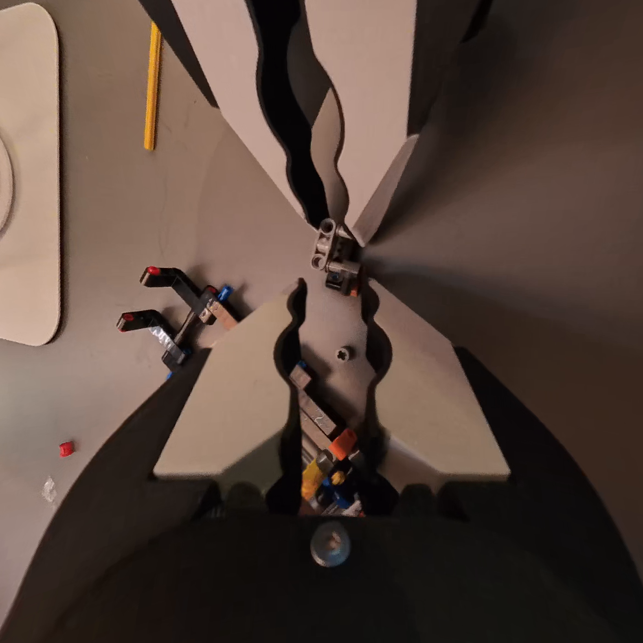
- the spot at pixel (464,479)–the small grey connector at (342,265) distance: 4.0 in
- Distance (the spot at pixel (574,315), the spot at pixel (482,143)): 3.1 in
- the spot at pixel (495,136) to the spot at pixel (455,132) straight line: 0.6 in
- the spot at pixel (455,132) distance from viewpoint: 5.3 in
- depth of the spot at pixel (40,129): 8.8 in
